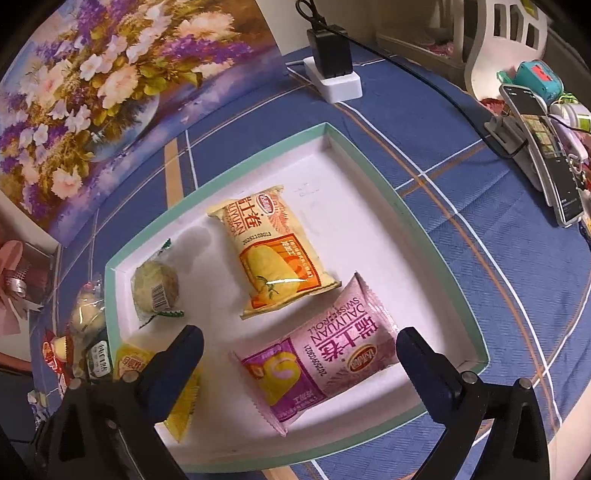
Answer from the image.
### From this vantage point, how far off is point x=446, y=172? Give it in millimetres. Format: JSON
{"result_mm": 180}

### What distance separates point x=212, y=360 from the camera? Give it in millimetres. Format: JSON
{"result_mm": 163}

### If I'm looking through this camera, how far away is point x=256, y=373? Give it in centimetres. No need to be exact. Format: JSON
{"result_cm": 12}

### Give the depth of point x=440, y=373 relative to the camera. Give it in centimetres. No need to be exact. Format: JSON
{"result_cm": 6}

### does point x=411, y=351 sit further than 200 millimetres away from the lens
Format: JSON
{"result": false}

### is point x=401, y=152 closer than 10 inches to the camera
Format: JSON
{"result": true}

